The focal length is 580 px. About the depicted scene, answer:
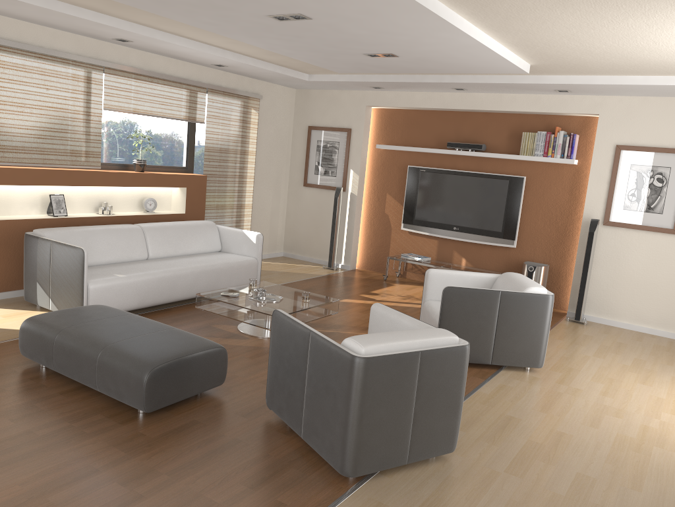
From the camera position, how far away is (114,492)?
2617mm

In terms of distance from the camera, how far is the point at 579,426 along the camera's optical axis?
3.78m

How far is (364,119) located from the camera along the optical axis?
318 inches

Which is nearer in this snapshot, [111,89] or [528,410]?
[528,410]

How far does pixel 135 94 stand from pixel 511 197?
4.55 metres

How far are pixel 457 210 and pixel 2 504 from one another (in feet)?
20.3

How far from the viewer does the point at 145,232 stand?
5.97 metres

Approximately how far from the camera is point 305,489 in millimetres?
2781

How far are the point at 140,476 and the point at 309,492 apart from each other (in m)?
0.80

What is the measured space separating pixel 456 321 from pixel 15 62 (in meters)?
4.48

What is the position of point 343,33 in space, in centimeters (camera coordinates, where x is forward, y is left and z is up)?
(450, -4, 169)

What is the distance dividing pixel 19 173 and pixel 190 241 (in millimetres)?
1785

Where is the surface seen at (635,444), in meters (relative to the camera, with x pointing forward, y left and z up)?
(3.60, -1.83, -1.18)

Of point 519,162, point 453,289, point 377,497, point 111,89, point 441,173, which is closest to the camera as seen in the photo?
point 377,497

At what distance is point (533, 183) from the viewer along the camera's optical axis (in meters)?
7.16

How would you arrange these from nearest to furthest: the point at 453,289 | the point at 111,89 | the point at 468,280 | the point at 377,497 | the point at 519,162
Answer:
the point at 377,497 → the point at 453,289 → the point at 468,280 → the point at 111,89 → the point at 519,162

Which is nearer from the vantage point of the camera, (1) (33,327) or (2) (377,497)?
(2) (377,497)

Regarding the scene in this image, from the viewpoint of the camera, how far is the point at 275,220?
8.77m

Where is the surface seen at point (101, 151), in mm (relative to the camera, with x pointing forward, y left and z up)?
(6413, 2585, 1117)

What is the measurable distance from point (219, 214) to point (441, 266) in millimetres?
2978

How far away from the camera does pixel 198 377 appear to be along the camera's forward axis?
140 inches

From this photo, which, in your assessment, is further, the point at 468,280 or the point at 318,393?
the point at 468,280

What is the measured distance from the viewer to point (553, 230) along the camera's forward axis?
23.2ft
